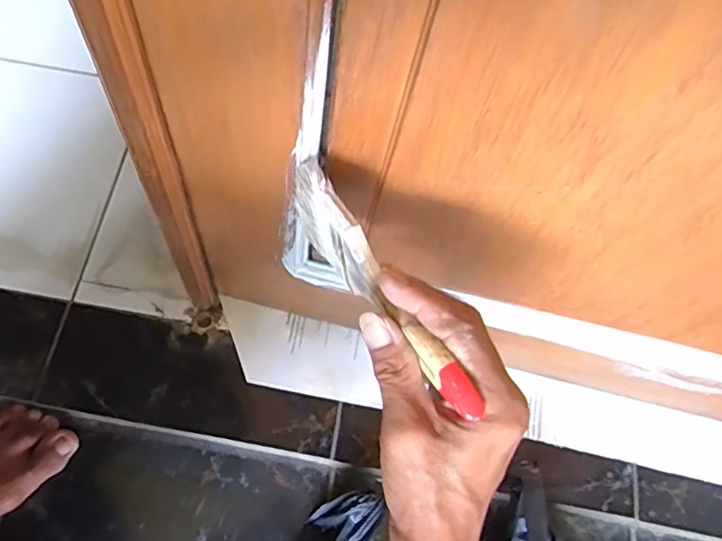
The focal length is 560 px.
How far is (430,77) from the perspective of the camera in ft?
0.882

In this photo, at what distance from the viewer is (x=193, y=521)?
52.6 cm

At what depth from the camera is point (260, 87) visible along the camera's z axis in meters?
0.287

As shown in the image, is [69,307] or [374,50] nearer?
[374,50]

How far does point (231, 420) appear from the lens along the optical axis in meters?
0.555

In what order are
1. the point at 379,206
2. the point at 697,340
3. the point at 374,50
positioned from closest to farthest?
1. the point at 374,50
2. the point at 379,206
3. the point at 697,340

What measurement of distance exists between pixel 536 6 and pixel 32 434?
0.549 metres

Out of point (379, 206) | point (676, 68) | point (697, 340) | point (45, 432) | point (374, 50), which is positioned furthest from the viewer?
point (45, 432)

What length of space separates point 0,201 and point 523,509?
0.633 m

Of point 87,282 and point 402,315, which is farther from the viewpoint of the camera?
point 87,282

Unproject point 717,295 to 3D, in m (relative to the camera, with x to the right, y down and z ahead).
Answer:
(0.234, 0.017, 0.394)

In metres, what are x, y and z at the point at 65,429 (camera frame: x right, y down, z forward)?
(-0.291, 0.157, 0.533)

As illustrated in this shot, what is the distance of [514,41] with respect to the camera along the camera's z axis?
241 mm

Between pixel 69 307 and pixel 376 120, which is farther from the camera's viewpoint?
pixel 69 307

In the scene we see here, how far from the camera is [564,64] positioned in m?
0.248

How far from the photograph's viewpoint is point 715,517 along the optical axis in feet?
1.926

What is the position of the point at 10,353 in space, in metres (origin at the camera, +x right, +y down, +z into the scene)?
(-0.359, 0.084, 0.548)

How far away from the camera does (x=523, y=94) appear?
26.8 cm

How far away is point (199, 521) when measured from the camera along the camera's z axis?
526 millimetres

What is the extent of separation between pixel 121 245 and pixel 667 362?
0.548m

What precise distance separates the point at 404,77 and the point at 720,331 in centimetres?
32.5

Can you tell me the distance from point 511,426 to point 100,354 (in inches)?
17.61

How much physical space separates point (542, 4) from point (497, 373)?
0.525 feet
